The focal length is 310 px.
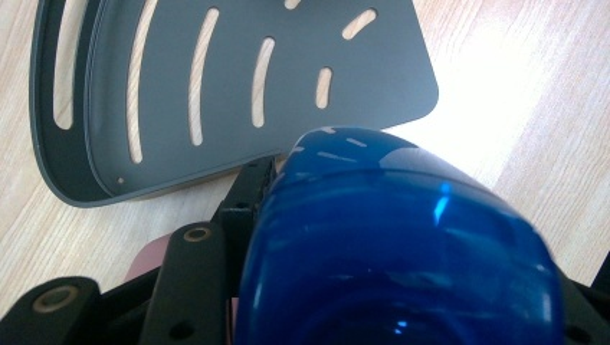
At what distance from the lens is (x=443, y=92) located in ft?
0.630

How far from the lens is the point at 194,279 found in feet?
0.204

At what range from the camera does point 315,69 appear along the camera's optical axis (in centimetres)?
19.4

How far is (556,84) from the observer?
189 millimetres

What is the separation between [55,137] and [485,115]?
25.1 cm

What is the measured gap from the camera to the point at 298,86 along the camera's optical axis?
195 mm

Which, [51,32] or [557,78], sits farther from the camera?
[557,78]

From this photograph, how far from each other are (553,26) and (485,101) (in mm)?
61

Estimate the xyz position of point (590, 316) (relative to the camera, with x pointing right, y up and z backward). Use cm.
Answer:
(5.3, -2.7, -5.7)

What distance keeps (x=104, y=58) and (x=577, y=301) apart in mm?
247

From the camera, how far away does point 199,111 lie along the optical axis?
19.7 centimetres

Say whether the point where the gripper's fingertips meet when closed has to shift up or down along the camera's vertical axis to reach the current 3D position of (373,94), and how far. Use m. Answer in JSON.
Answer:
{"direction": "up", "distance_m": 0.056}

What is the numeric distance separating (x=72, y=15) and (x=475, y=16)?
0.800 ft

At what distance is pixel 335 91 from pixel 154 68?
0.380 feet

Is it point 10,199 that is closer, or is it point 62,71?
point 62,71

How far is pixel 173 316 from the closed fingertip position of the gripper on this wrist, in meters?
0.070

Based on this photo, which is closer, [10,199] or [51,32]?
[51,32]

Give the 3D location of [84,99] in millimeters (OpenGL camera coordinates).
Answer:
(-139, 46, -195)

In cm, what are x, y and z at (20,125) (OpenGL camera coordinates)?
(-18.6, 3.1, -20.3)

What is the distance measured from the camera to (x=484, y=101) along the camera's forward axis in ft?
0.626

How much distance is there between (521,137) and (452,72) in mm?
58

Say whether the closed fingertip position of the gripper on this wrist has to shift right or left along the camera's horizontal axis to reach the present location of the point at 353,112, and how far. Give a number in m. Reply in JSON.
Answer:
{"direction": "right", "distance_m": 0.020}

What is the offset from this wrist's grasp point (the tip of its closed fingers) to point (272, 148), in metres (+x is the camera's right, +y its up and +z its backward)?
(-0.030, 0.023, -0.082)

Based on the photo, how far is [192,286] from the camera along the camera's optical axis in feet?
0.197

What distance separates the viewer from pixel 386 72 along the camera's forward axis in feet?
0.631
